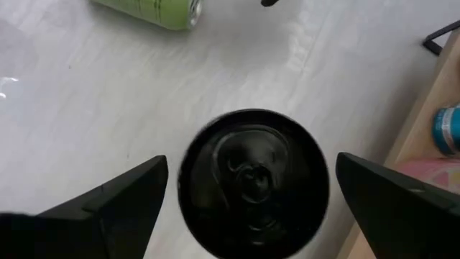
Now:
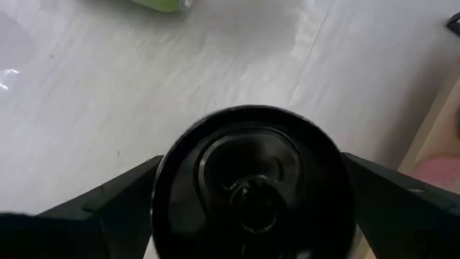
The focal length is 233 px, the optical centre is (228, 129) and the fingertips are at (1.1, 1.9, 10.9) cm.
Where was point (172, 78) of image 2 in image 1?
[178, 87]
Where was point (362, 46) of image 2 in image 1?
[351, 59]
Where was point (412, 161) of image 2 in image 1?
[393, 162]
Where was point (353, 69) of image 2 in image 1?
[343, 80]
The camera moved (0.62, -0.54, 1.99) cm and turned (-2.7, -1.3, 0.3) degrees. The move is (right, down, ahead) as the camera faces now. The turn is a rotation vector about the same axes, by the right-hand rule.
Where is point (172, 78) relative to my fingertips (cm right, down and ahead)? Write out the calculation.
Same point in image 1: (178, 87)
Lens distortion: small
With the camera's turn undone = (178, 87) rotated by (2.7, 1.3, -0.3) degrees = (183, 76)
Disparity in x = 183 - 172 = 11 px
Pixels from centre = 183 - 228 = -45 px
Depth = (focal length * move right - pixels from centre * move ahead) / disparity = (233 * 0.62 - (-45) * 1.99) / 11 = (144.46 - (-89.55)) / 11 = 234.01 / 11 = 21.3 cm
Right of the camera = (x - centre x) * depth / focal length = (172 - 228) * 21.3 / 233 = -5.1 cm
Down from the camera = (y - centre y) * depth / focal length = (78 - 129) * 21.3 / 233 = -4.7 cm
From the fingertips = (right, down, depth) - fingertips = (-5.1, -4.7, 21.3) - (1.1, 1.9, 10.9) = (-6.2, -6.6, 10.4) cm
Between the fingers? no
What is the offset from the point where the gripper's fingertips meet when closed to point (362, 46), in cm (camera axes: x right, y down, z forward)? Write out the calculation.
Same point in image 1: (351, 59)
Lens distortion: small
With the camera's turn undone = (351, 59) rotated by (2.7, 1.3, -0.3) degrees = (359, 45)
Disparity in x = 359 - 362 = -3 px, too small to triangulate
Depth by eye ~ 24.2 cm
Right of the camera ~ 14.1 cm
Down from the camera ~ -8.7 cm
From the fingertips = (right, down, depth) - fingertips = (14.1, -8.7, 24.2) - (1.1, 1.9, 10.9) = (13.0, -10.6, 13.3) cm
Between the fingers? no
